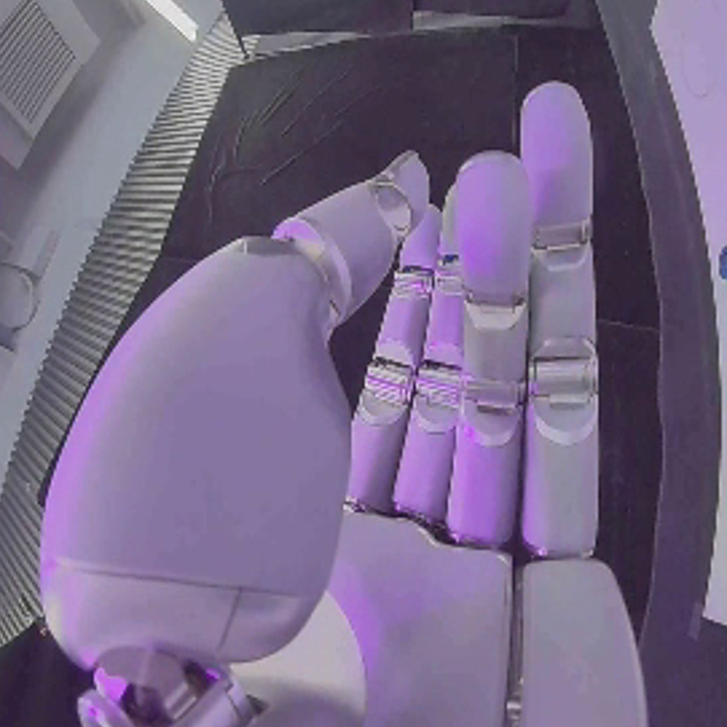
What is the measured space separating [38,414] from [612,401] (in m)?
1.63

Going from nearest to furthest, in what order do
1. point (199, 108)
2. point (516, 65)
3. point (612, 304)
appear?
point (612, 304)
point (516, 65)
point (199, 108)

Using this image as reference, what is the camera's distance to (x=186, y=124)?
1.24 meters

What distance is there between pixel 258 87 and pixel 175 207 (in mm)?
480

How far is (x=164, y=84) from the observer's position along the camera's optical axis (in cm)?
142.1

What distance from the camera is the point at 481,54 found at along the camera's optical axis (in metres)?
0.93

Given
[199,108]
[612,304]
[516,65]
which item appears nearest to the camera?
[612,304]

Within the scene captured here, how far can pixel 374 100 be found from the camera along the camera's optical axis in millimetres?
968

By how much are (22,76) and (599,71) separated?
2.31 metres

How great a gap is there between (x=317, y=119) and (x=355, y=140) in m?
0.16

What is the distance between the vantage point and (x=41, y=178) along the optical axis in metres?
1.22

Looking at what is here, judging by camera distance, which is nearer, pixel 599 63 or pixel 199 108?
pixel 599 63

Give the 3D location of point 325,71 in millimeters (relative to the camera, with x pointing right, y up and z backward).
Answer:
(-113, 791, -1061)

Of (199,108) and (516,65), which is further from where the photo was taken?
(199,108)

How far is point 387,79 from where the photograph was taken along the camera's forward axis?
3.219 ft

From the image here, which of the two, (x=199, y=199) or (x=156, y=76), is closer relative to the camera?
(x=199, y=199)

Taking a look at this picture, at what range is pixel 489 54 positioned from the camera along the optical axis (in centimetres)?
92.0

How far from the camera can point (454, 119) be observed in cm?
88.1

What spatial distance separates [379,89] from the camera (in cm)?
97.6

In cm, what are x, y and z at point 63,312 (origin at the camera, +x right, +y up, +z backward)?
(-111.5, 12.0, -105.7)

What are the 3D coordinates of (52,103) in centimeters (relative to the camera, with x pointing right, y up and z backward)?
(-150.2, 97.6, -114.9)

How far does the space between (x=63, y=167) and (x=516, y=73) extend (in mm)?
1946

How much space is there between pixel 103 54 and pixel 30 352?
1.43 m
